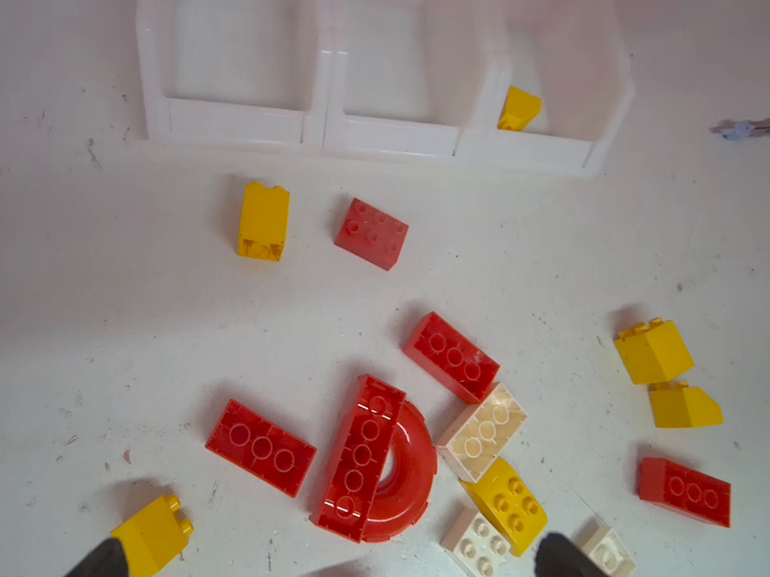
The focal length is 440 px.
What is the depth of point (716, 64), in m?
0.489
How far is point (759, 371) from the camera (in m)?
0.402
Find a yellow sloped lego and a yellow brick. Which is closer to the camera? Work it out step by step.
Yellow sloped lego: pixel (682, 404), depth ≈ 34.5 cm
Yellow brick: pixel (264, 214), depth ≈ 30.2 cm
Compare the depths: 30.2 < 34.5
Answer: yellow brick
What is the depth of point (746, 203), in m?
0.448
